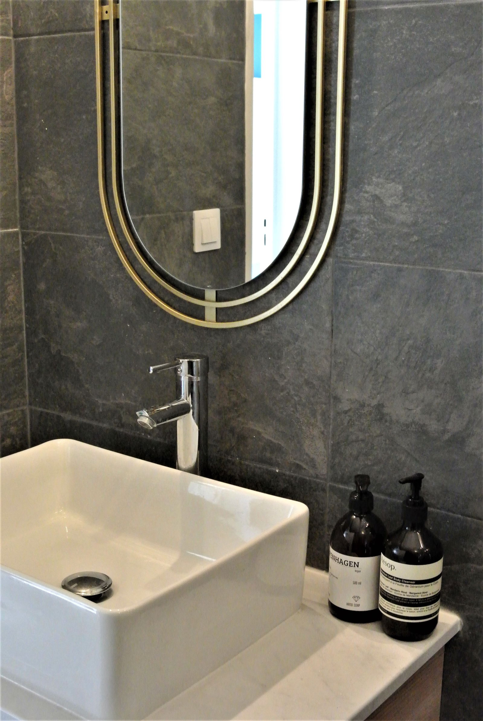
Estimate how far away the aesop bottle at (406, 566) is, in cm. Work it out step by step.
Edge pixels: (418, 473), (405, 640)
Real span ≈ 20.5 cm
Span in pixels = √((418 − 405)² + (640 − 473)²) = 168 px
Focal length ≈ 940 px
Distance = focal length × real span ÷ span in pixels = 940 × 20.5 ÷ 168 = 114.7 cm
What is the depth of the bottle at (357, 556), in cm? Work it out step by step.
Edge pixels: (364, 474), (353, 622)
Real span ≈ 18.8 cm
Span in pixels = √((364 − 353)² + (622 − 474)²) = 148 px
Distance = focal length × real span ÷ span in pixels = 940 × 18.8 ÷ 148 = 119.4 cm
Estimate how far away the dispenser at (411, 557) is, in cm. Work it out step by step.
Edge pixels: (418, 473), (405, 641)
Real span ≈ 20.5 cm
Span in pixels = √((418 − 405)² + (641 − 473)²) = 169 px
Distance = focal length × real span ÷ span in pixels = 940 × 20.5 ÷ 169 = 114.0 cm
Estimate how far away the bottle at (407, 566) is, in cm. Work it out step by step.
Edge pixels: (418, 473), (406, 640)
Real span ≈ 20.5 cm
Span in pixels = √((418 − 406)² + (640 − 473)²) = 167 px
Distance = focal length × real span ÷ span in pixels = 940 × 20.5 ÷ 167 = 115.4 cm
